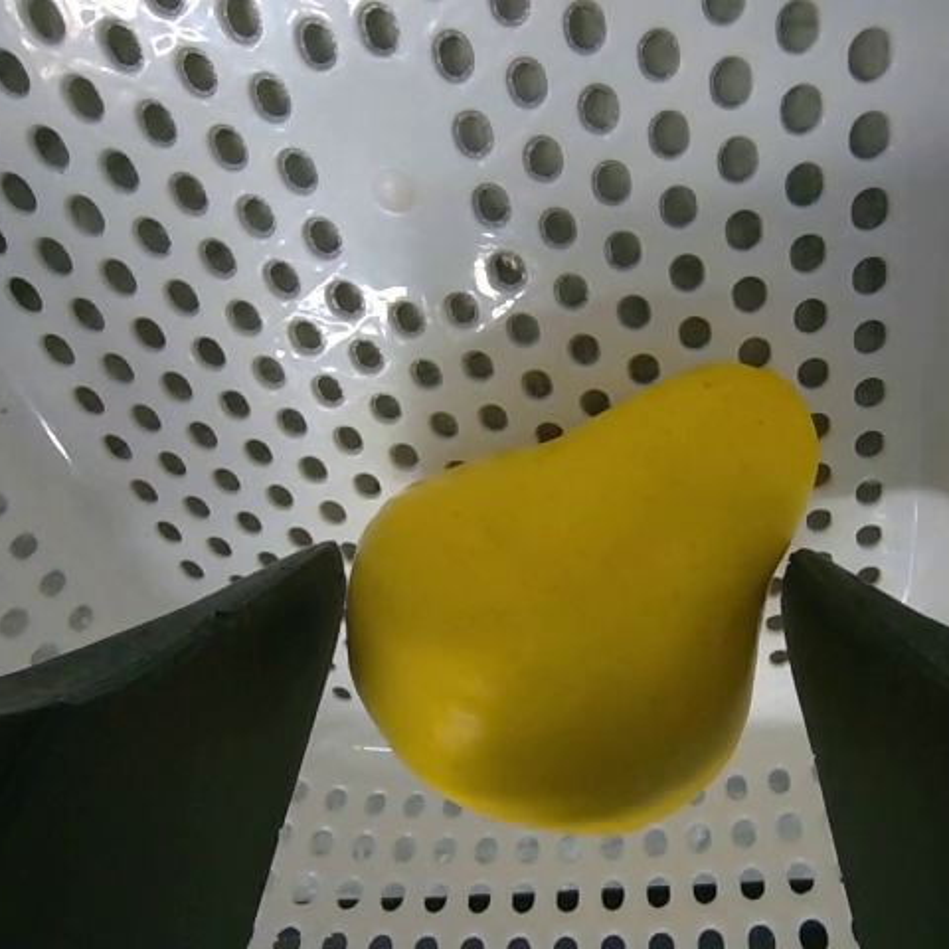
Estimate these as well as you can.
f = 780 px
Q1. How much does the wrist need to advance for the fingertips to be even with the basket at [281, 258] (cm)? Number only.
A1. 4

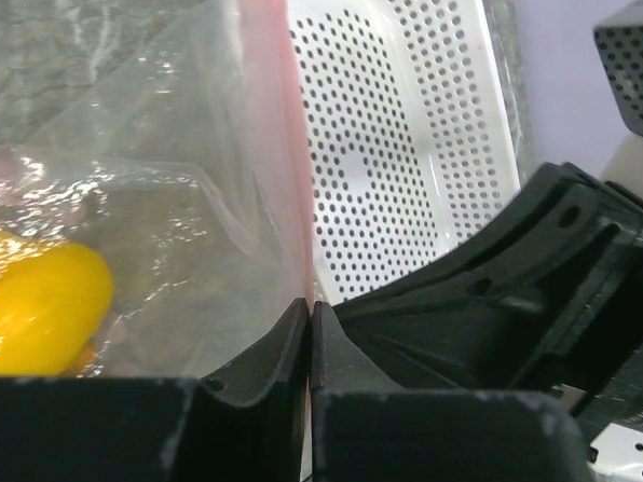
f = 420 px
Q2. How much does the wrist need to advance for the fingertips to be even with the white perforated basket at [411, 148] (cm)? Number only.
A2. 28

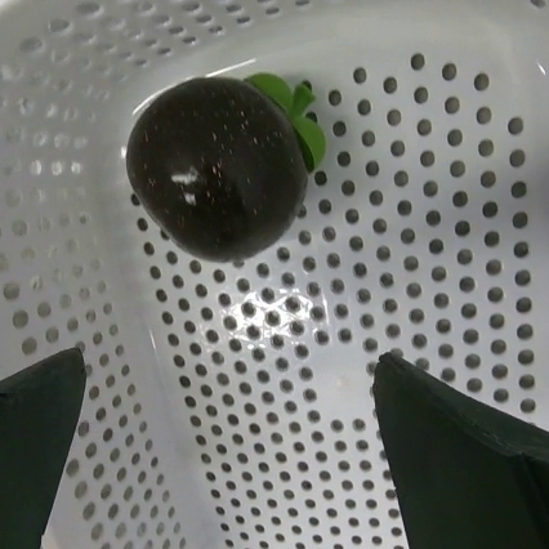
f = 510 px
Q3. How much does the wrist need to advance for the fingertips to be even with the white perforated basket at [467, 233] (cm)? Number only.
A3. 7

